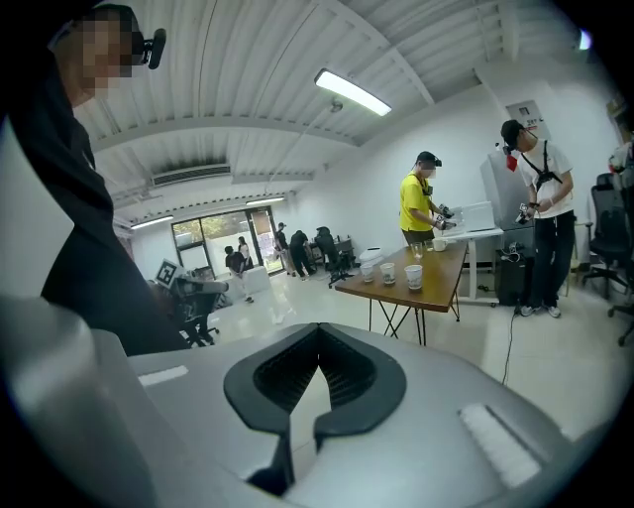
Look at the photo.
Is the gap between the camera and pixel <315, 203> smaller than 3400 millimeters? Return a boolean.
False

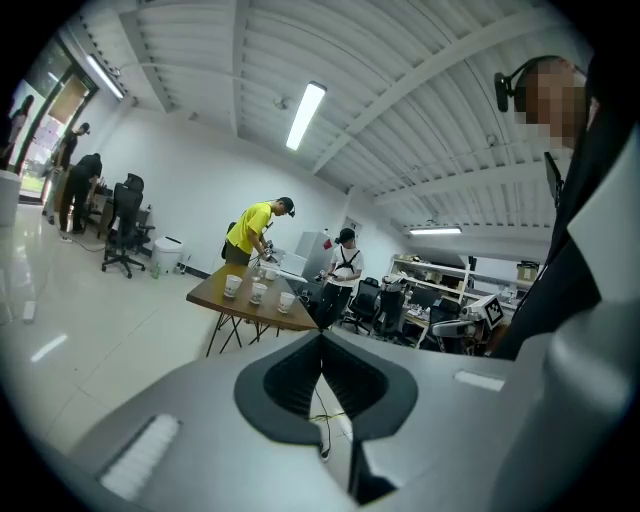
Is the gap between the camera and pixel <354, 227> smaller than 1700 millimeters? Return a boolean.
False

